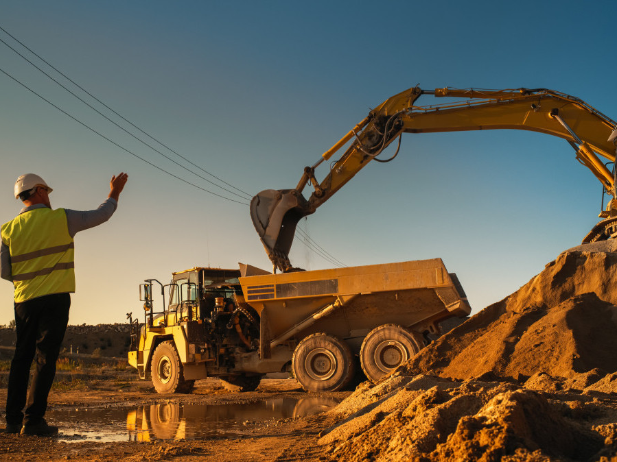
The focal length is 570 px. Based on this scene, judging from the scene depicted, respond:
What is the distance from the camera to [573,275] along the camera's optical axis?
9333 millimetres

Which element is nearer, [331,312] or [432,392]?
[432,392]

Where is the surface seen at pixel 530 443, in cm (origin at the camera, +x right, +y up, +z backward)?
(112, -108, -295)

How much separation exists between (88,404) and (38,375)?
5072mm

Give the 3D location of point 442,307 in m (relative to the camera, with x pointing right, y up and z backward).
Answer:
(2.35, -1.35, -10.20)

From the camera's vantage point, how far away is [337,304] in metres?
10.7

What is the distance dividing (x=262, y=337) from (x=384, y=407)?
22.1 ft

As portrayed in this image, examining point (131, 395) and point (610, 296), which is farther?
point (131, 395)

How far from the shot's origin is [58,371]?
60.0 feet

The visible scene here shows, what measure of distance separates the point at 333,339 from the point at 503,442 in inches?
307

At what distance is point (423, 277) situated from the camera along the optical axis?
9.98 m

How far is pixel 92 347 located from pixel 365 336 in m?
26.9

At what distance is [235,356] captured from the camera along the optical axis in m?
12.2

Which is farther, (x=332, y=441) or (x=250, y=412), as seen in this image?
(x=250, y=412)

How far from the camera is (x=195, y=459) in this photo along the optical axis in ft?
14.0

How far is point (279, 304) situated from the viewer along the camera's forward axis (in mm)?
11259

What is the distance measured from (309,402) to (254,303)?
2.82 metres

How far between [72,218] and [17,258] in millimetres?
615

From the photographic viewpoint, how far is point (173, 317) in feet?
42.0

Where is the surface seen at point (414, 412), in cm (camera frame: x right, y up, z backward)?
(74, -126, -403)

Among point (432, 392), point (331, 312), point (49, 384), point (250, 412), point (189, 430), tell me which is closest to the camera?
point (432, 392)

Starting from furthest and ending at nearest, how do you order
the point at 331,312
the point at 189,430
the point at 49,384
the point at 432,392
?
the point at 331,312, the point at 189,430, the point at 49,384, the point at 432,392

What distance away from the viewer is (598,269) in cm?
919
